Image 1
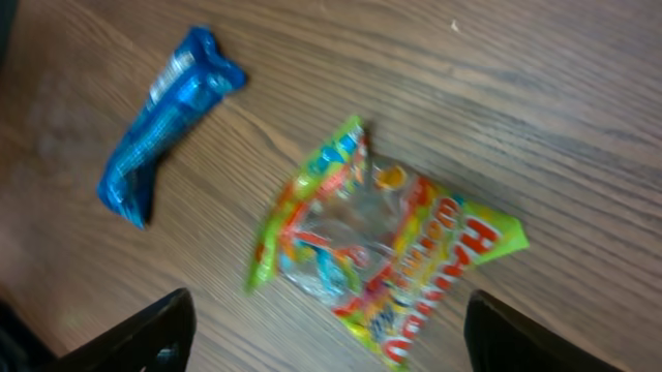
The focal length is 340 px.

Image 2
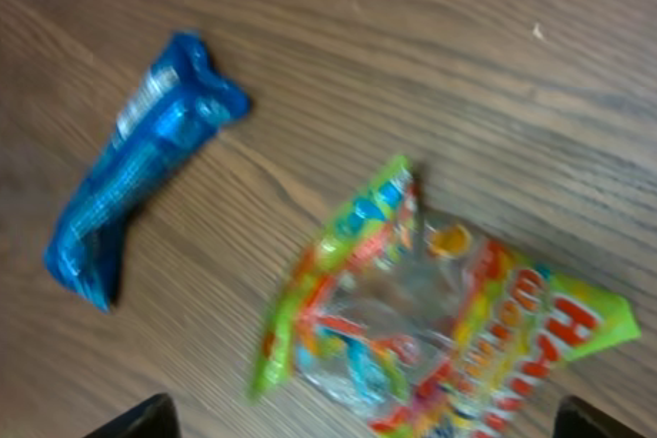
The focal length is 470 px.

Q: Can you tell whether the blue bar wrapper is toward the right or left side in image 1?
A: left
